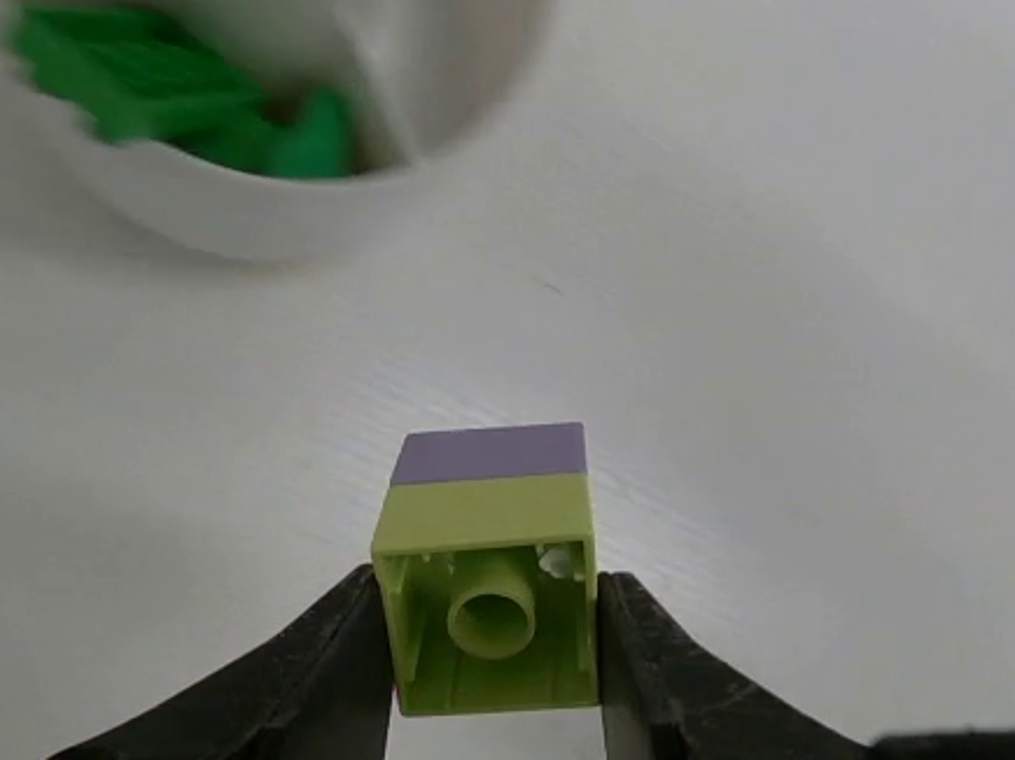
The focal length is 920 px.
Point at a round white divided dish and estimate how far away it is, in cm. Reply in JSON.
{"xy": [416, 15], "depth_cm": 32.5}
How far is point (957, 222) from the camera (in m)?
0.432
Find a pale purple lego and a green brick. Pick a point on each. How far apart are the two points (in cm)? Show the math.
Pale purple lego: pixel (526, 451), depth ~ 15.2 cm
Green brick: pixel (484, 563), depth ~ 13.5 cm
Offset across the image ~ 1.8 cm
Depth offset = 15.2 - 13.5 = 1.7 cm
Total distance = sqrt(offset across the image**2 + depth offset**2) = sqrt(1.8**2 + 1.7**2) = 2.5 cm
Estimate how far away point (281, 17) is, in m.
0.223
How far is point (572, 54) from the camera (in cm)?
35.7
